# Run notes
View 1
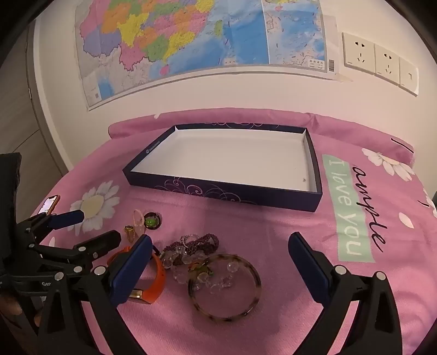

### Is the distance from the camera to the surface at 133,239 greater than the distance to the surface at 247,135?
No.

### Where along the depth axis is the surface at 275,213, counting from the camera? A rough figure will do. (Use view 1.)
About 185 millimeters from the camera.

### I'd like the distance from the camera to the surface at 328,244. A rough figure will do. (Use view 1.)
Roughly 142 millimeters from the viewpoint.

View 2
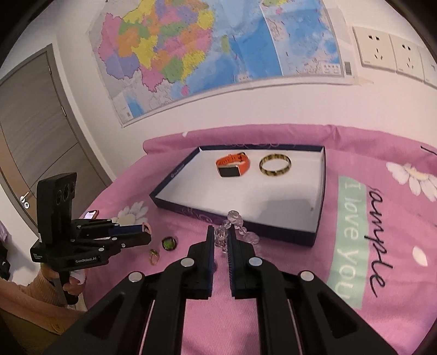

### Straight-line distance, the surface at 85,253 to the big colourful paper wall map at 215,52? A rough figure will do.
roughly 447 millimeters

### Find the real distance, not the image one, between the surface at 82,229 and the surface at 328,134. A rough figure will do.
About 474 millimeters.

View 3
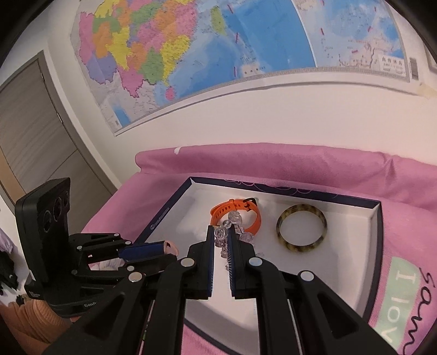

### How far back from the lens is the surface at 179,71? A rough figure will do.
Around 244 millimeters.

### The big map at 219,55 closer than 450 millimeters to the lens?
Yes.

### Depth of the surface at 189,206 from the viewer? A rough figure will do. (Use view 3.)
282 millimeters.

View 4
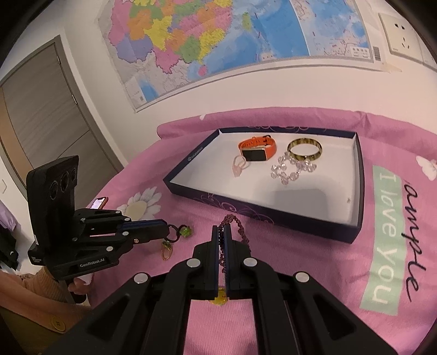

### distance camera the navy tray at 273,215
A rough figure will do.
Estimated at 169 millimeters.

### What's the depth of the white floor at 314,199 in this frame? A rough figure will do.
182 millimeters from the camera.

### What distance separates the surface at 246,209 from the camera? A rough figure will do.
That's 192 millimeters.

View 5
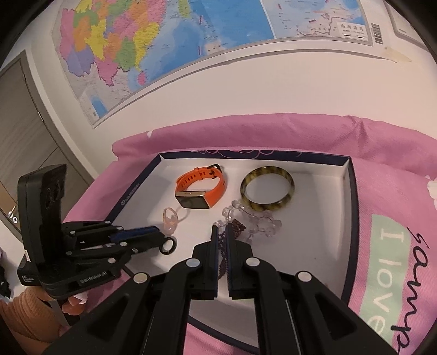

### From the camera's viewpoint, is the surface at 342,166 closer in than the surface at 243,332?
No.

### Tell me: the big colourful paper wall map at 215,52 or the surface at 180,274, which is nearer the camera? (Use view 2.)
The surface at 180,274 sits closer.

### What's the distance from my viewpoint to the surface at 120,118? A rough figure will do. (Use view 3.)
Approximately 495 millimeters.

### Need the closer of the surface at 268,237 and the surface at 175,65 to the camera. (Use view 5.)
The surface at 268,237 is nearer.

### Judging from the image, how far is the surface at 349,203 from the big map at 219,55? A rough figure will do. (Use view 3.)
Close to 263 millimeters.

